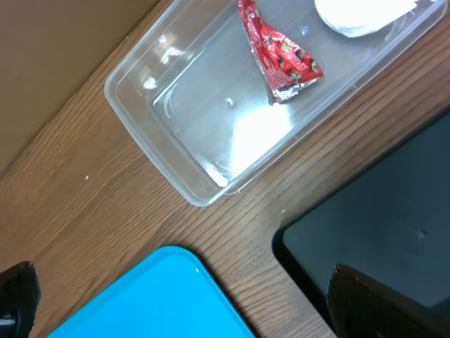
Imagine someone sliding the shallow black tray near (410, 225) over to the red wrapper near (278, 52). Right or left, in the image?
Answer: Left.
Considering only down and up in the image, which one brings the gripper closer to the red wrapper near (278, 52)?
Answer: Up.
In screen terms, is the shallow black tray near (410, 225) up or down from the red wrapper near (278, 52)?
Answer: Down.
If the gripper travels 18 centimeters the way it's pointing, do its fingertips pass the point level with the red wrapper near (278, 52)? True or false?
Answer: False.
